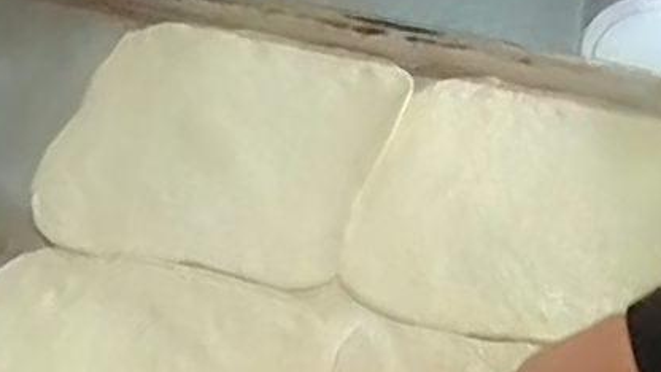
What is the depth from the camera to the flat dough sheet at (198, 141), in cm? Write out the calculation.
Opposite edges: (65, 124), (363, 184)
Physical span across the line of sight ≈ 18.8 cm
Apparent span = √((363 − 65)² + (184 − 124)²) = 304 px
Focal length ≈ 900 px
Depth = focal length × physical span / apparent span = 900 × 18.8 / 304 = 55.7 cm
